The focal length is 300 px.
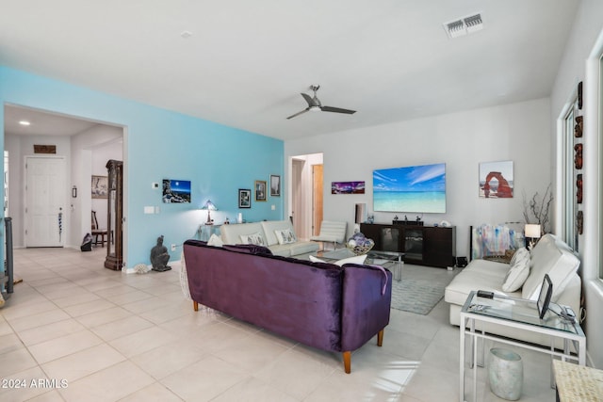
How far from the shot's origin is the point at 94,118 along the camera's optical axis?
481 centimetres

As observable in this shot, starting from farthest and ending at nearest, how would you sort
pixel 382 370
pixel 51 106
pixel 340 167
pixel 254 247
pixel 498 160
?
pixel 340 167
pixel 498 160
pixel 51 106
pixel 254 247
pixel 382 370

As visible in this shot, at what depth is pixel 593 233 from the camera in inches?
91.0

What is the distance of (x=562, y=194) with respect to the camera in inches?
156

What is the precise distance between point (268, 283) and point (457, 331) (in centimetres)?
193

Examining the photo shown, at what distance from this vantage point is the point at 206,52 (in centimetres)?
353

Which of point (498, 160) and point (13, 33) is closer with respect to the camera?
point (13, 33)

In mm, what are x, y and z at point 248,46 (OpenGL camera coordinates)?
(-597, 1733, -3406)

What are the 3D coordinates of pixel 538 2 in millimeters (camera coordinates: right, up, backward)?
(2075, 1741, -2660)

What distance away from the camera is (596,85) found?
92.2 inches

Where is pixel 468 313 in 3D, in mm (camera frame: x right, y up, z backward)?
(1013, -685, -1840)

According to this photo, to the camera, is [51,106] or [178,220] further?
[178,220]

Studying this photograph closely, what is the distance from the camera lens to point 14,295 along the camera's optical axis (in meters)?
4.01

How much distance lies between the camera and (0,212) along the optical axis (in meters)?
3.89

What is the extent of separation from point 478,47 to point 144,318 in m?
4.74

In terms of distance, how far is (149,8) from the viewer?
2754 mm

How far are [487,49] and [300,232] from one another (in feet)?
22.7

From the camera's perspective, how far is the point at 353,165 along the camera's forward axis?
23.8 ft

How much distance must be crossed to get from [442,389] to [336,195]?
5.65 metres

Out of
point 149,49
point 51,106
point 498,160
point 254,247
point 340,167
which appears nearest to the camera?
point 254,247

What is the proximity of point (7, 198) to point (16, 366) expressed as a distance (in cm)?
791

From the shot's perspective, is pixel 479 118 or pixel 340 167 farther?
pixel 340 167

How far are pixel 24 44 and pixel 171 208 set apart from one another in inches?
124
